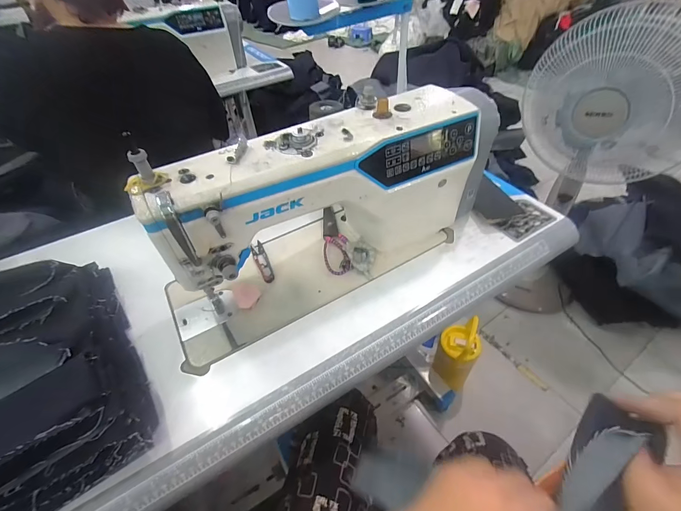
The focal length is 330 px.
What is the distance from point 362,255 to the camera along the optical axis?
55.3 cm

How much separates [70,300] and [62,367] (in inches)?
4.03

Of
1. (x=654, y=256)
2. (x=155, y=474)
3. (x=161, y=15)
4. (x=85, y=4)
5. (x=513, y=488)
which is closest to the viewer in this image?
(x=513, y=488)

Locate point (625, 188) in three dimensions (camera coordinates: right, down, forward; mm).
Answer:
(1040, -243, 1196)

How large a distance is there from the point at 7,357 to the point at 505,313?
1341 mm

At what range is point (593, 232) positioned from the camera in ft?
3.630

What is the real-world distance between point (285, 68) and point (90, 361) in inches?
49.67

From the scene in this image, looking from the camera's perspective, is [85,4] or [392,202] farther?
[85,4]

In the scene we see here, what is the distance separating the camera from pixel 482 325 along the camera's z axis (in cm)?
121.3

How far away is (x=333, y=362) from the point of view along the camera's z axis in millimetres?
437

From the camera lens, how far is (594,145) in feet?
2.725

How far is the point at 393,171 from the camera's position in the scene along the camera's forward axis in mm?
433

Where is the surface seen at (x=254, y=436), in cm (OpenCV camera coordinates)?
(-10.3, 21.6, 39.1)

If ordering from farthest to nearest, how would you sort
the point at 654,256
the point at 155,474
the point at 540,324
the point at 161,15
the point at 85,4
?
the point at 540,324 → the point at 161,15 → the point at 654,256 → the point at 85,4 → the point at 155,474

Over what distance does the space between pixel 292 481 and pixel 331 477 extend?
2.21 inches

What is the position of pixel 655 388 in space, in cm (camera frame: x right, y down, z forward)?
(97.7, 41.4, 101.8)

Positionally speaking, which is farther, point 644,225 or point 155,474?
point 644,225

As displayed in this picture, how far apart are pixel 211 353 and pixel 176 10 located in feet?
3.987

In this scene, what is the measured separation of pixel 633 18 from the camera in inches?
26.92

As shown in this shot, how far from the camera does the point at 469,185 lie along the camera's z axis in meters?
0.547

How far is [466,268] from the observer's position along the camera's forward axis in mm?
533

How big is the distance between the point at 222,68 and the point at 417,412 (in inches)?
54.04

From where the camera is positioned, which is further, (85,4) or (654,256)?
(654,256)
